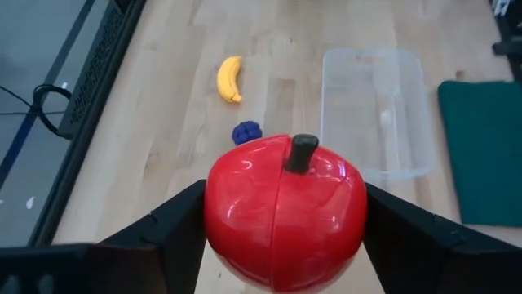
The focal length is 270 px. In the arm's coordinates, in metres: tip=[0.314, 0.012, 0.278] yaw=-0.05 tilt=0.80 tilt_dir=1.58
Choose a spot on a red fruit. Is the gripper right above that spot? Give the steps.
Red fruit: at (284, 213)
Going straight down, the gripper lands at: (287, 195)
Error right in the picture ≈ -0.002 m
Error up in the picture ≈ -0.014 m
Picture right, in the arm's axes = (cos(yaw), sin(yaw)) = (cos(-0.05), sin(-0.05)) = (0.999, -0.050)
Picture up, in the arm's axes = (-sin(yaw), cos(yaw)) = (0.050, 0.999)
Move = error right * picture right + error up * picture up = -0.002 * (0.999, -0.050) + (-0.014) * (0.050, 0.999) = (-0.003, -0.014) m
New position = tip + move = (0.314, 0.012) + (-0.003, -0.014) = (0.311, -0.002) m
Length of the move = sqrt((-0.003)^2 + (-0.014)^2) = 0.014 m
Lined up (within 0.02 m)? 0.014 < 0.02, so yes
